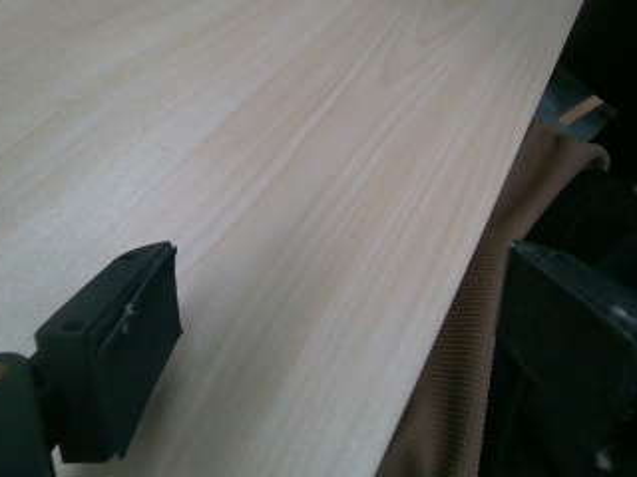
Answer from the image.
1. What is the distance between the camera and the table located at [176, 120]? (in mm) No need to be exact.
147 mm
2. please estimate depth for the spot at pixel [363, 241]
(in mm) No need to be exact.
158 mm
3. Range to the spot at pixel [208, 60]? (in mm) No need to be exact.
161 mm
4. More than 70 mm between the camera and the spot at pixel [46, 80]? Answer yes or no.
yes
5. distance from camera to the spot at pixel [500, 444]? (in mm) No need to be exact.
206 mm
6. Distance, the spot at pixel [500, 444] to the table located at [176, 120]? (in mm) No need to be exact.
202 mm
